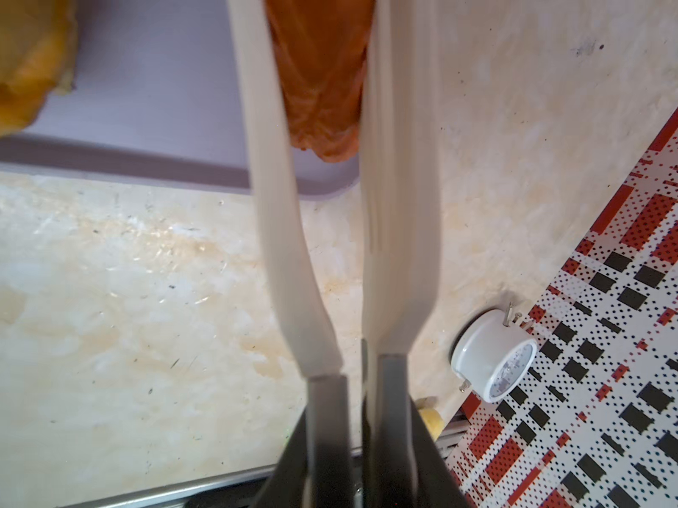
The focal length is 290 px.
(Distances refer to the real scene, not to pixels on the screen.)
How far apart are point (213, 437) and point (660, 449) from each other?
1.500 ft

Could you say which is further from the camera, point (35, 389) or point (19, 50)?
point (35, 389)

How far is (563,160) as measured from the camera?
0.24 metres

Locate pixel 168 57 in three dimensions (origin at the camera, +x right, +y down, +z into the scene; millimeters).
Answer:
(-61, -67, 105)

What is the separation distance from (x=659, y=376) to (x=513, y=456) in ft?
0.68

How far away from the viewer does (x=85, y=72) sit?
0.10m

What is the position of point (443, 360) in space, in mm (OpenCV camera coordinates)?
(119, 112, 316)

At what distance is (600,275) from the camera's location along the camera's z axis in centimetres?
36.1

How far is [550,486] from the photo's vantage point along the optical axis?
0.36 meters

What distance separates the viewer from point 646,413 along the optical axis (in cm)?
30.8

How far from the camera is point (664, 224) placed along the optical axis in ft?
1.05

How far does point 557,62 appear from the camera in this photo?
18.8 cm

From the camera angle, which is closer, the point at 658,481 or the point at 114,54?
the point at 114,54

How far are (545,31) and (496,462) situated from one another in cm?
50.5

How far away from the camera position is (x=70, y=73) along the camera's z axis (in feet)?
0.31

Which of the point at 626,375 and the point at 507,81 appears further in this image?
the point at 626,375

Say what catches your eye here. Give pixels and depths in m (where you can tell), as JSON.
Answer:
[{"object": "glossy orange-brown loaf", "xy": [320, 75]}, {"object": "tabletop", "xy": [119, 286], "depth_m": 0.141}, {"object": "lavender tray", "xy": [153, 66], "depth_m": 0.105}]

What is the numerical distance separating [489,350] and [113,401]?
0.975ft
